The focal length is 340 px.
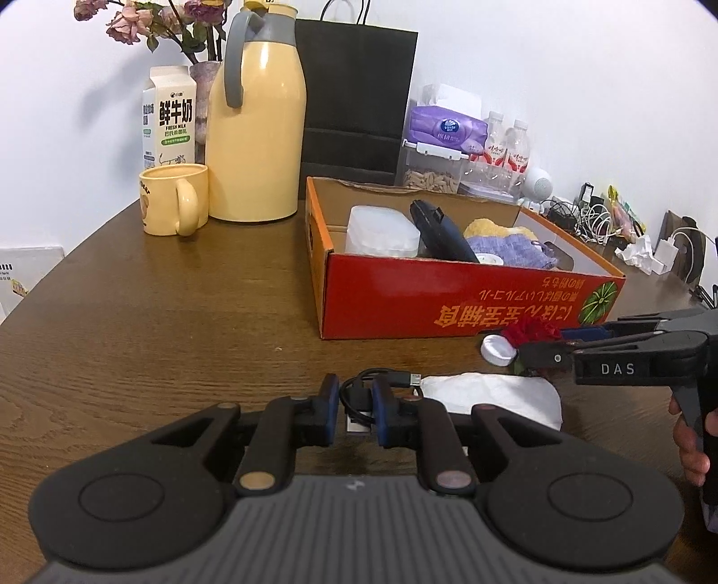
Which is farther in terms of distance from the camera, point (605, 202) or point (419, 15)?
point (605, 202)

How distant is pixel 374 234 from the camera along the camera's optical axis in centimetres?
22.3

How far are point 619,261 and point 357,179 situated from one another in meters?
0.624

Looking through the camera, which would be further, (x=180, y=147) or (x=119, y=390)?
(x=180, y=147)

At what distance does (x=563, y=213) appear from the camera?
0.682 metres

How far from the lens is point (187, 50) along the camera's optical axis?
0.382 metres

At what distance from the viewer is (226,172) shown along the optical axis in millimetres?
393

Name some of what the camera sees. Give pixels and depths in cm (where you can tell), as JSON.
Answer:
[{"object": "clear tub", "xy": [382, 232]}, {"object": "coiled black USB cable", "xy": [359, 395]}, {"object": "rose", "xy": [530, 333]}, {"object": "box", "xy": [449, 306], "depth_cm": 24.8}, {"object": "crumpled white cloth", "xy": [494, 393], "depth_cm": 20.7}, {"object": "white cap", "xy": [496, 348], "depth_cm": 24.9}]

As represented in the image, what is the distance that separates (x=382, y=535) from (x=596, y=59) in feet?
3.376

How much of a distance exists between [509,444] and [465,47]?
2.470ft

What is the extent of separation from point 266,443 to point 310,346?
0.552 ft

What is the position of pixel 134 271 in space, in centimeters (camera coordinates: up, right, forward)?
(3.1, -23.3, 29.5)

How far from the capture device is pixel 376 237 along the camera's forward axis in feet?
0.731

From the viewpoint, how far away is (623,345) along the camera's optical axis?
0.144 meters

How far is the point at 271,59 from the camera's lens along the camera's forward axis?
333 millimetres

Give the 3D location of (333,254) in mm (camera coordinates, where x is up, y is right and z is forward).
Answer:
(29, -15, 210)

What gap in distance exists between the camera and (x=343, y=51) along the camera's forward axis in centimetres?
44.3

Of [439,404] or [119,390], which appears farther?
[119,390]
